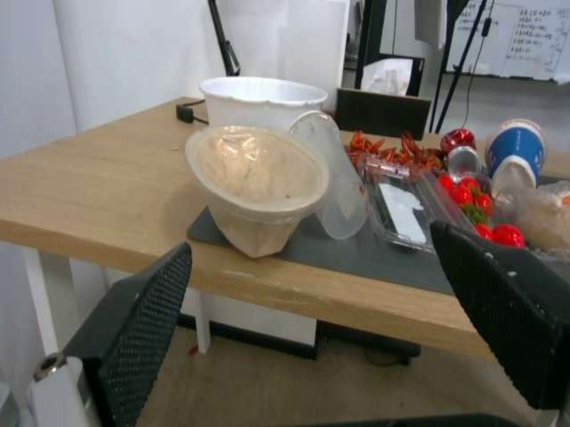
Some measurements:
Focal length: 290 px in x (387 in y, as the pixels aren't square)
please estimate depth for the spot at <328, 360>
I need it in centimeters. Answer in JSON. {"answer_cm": 111.7}
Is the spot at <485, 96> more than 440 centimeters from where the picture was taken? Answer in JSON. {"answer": false}
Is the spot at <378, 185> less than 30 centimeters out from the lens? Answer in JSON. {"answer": false}
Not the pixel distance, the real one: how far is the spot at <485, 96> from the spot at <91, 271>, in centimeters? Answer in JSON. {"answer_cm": 298.3}
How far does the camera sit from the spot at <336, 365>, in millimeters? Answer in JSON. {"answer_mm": 1106}
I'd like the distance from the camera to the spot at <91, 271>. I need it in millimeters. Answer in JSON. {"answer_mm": 1075}
